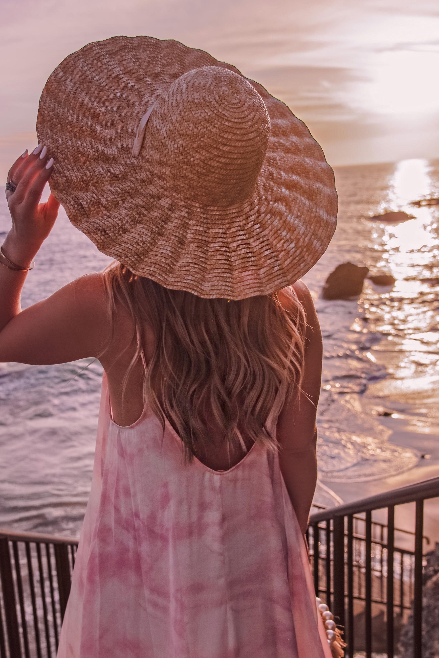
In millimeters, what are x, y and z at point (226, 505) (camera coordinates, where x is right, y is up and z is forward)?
(14, -389, 1331)

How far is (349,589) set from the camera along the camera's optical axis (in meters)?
2.97

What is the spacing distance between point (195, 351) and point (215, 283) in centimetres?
15

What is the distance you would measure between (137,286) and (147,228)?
0.12m

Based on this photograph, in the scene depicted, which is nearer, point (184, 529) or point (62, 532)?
point (184, 529)

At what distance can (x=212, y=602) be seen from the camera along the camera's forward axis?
132 cm

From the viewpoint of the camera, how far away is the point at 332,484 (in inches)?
426

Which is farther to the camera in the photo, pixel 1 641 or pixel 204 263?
pixel 1 641

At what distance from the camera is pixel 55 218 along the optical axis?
53.2 inches

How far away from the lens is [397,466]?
1134 centimetres

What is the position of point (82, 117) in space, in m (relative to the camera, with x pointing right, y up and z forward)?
(-0.28, 0.44, 1.25)

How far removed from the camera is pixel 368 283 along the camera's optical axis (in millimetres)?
28627

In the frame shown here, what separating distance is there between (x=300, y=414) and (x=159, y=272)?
0.48m

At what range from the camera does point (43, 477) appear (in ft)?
41.1

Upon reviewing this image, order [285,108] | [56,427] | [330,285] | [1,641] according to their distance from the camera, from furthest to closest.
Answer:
[330,285]
[56,427]
[1,641]
[285,108]

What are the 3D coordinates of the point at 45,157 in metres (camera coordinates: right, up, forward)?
(-0.35, 0.35, 1.22)

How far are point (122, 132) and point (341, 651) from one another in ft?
5.00

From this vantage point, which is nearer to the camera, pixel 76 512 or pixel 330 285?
pixel 76 512

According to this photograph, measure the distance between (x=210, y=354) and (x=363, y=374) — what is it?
1632 centimetres

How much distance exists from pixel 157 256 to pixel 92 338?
21cm

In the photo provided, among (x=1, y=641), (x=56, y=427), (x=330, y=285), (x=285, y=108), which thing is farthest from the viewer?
(x=330, y=285)

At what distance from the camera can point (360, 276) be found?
87.6 feet

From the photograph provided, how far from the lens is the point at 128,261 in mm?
1173
